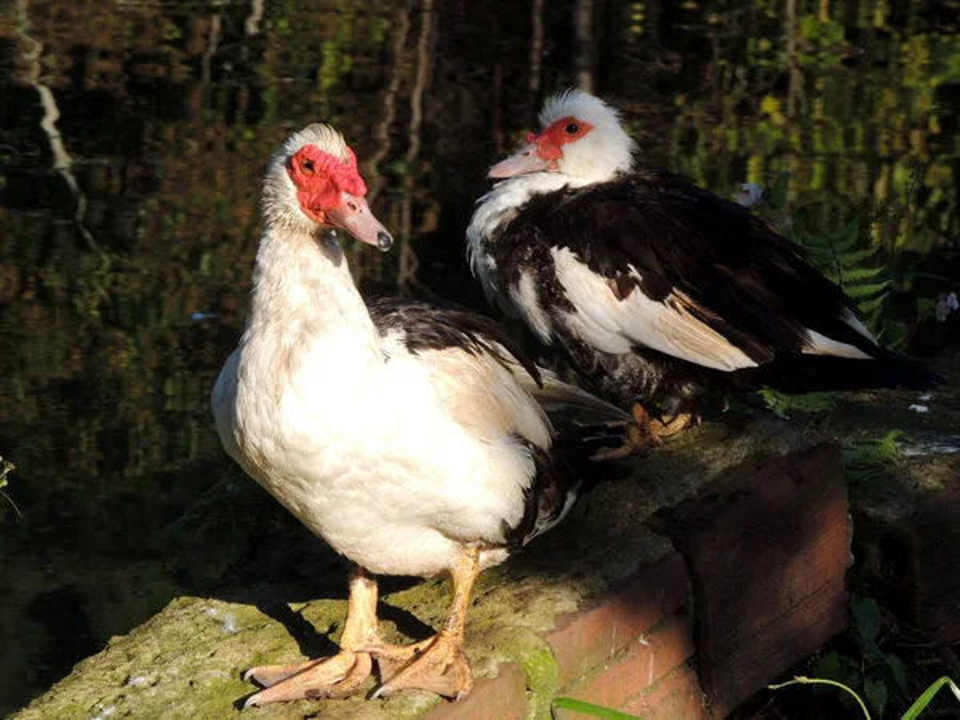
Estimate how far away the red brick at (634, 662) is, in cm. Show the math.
Edge pixels: (579, 699), (688, 620)
True size ≈ 32.4 cm
Size in the image = √((688 - 579)² + (699 - 620)²) = 135 px
Focal length ≈ 1510 px
Distance = focal length × true size / size in the image = 1510 × 32.4 / 135 = 362.4 cm
